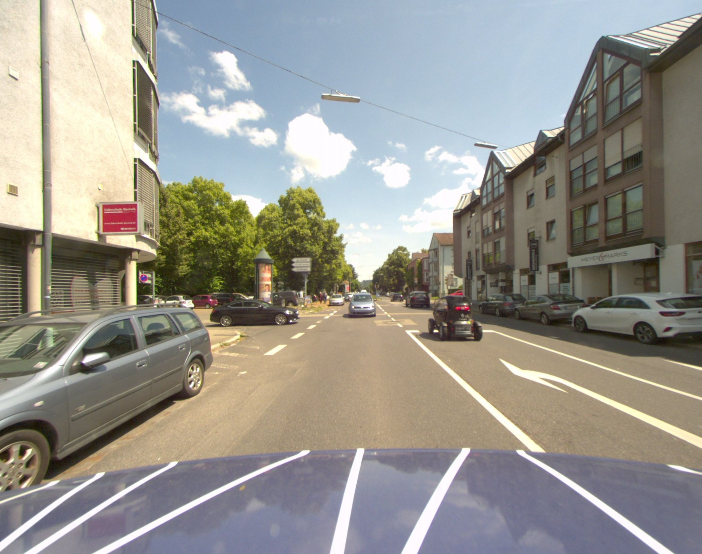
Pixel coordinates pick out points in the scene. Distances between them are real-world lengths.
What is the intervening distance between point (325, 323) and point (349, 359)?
979cm

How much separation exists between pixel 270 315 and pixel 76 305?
8.88 m

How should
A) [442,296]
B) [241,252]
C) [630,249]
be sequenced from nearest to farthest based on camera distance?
1. [630,249]
2. [241,252]
3. [442,296]

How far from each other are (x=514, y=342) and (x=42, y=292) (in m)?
12.5

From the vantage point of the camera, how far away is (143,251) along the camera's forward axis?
31.4 feet

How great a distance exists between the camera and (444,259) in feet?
193

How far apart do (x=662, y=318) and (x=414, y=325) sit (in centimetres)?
950

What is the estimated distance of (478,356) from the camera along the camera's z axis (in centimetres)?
805

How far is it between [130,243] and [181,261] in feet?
73.8

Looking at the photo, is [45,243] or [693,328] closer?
[45,243]

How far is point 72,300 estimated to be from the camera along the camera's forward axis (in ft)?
25.3

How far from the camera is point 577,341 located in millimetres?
10464

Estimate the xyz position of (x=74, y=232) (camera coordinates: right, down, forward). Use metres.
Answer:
(-6.21, -1.00, 7.32)

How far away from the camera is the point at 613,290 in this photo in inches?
587

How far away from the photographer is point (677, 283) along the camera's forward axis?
11.9m

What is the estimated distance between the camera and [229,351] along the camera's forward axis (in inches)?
379

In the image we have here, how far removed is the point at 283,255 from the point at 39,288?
92.1ft

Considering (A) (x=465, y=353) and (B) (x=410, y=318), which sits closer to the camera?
(A) (x=465, y=353)

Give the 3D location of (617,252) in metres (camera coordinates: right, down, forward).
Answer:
(12.58, -1.13, 14.32)

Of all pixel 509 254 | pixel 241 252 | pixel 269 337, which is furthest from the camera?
pixel 241 252

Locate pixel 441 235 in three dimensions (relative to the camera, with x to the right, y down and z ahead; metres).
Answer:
(18.74, -8.49, 63.79)

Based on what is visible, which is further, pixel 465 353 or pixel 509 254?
pixel 509 254

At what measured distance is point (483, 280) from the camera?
30926mm
